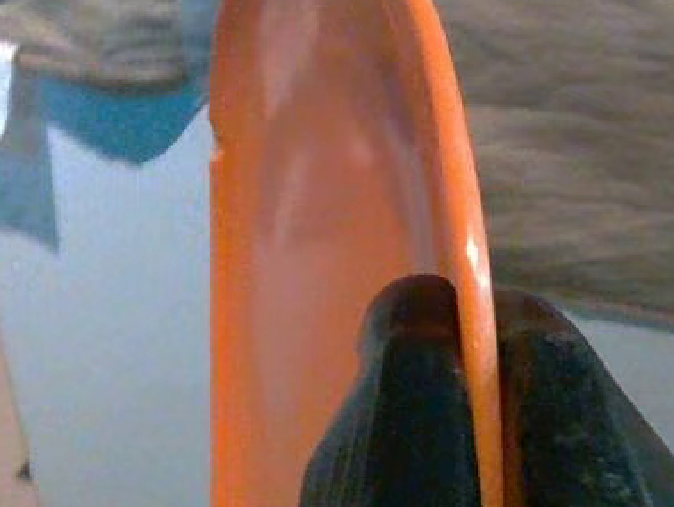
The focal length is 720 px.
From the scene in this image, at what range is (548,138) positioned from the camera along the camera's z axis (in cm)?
36.5

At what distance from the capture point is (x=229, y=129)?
0.795 feet

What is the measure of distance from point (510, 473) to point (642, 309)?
1.264 feet

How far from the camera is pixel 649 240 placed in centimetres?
38.3

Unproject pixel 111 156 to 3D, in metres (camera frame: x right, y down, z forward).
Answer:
(-0.138, -0.060, 0.460)

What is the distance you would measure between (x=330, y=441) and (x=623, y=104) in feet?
1.07

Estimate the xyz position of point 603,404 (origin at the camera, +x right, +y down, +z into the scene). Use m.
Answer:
(0.025, 0.014, 0.066)

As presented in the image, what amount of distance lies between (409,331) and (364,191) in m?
0.09

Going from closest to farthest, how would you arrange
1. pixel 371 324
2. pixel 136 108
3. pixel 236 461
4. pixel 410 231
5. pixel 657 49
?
pixel 371 324 → pixel 410 231 → pixel 236 461 → pixel 657 49 → pixel 136 108

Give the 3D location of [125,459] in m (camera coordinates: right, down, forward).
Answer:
(-0.174, 0.171, 0.621)

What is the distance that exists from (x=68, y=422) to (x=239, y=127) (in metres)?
0.46

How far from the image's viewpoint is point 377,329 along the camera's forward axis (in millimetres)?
79

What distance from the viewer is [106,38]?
39.2 cm

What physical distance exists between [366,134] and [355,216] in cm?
2.0

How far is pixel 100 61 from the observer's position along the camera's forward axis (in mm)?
398

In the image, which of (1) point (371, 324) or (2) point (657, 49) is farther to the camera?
(2) point (657, 49)

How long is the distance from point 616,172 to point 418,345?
32.9 centimetres

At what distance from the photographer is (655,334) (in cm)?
42.5

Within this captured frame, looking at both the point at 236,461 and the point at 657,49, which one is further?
the point at 657,49

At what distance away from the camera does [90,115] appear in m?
0.45

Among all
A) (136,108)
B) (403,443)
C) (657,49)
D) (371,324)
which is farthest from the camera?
(136,108)

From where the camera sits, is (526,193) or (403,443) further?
(526,193)

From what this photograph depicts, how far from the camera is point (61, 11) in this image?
0.39 meters
